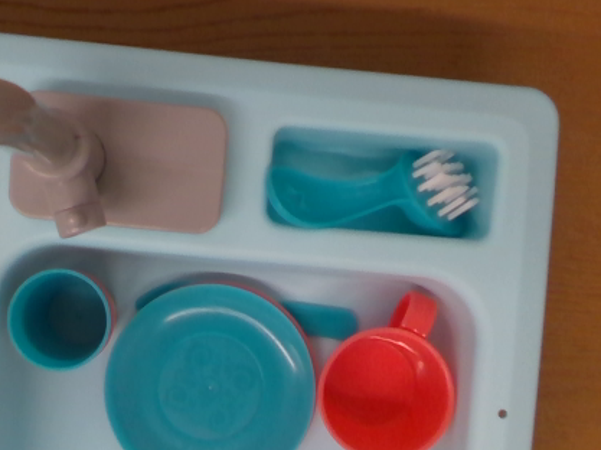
Q1. Is the red cup's width under 9 cm? True or false?
A1. true

Q2. How far away from the viewer does the red cup sit, in centimetres? Roughly is fine.
A2. approximately 33 cm

